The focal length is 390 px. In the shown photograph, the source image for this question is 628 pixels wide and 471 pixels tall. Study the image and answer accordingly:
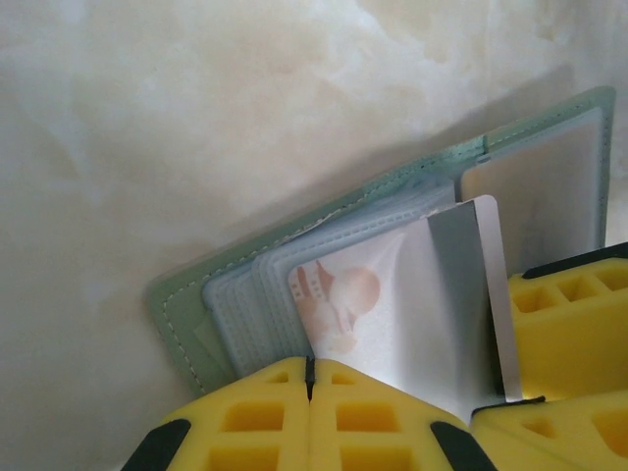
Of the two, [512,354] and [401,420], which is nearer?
[401,420]

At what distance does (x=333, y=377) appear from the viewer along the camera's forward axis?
81 mm

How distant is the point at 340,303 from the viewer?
96 mm

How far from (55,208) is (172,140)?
25mm

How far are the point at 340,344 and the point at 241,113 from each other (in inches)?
2.37

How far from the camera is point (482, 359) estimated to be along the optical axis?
0.363 feet

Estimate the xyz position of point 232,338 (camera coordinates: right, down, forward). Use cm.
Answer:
(-1.7, 2.3, 8.9)

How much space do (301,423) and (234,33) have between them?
0.076m

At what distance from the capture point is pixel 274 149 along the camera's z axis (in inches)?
3.51

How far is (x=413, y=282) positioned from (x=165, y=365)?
6.4 centimetres

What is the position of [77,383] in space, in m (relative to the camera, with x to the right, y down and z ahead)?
(-0.046, 0.029, 0.076)

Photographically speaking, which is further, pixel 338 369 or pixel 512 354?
pixel 512 354

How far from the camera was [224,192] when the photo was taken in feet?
0.279

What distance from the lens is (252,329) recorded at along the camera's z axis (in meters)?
0.090

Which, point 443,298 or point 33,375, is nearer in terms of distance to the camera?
point 33,375

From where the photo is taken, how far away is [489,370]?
112 millimetres

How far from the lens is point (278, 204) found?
0.302ft
